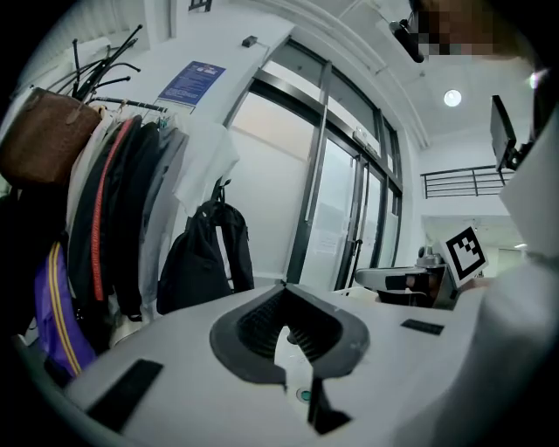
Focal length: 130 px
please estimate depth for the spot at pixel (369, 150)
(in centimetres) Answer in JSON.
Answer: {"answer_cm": 170.8}
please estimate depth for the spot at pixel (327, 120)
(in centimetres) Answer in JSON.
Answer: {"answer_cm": 136.0}
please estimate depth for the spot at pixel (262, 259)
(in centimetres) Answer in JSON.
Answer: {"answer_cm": 116.4}
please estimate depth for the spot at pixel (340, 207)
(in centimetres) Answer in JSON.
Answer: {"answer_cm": 152.3}
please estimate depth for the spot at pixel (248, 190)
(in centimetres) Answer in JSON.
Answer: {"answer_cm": 109.1}
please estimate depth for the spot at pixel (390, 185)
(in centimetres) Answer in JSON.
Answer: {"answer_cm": 222.3}
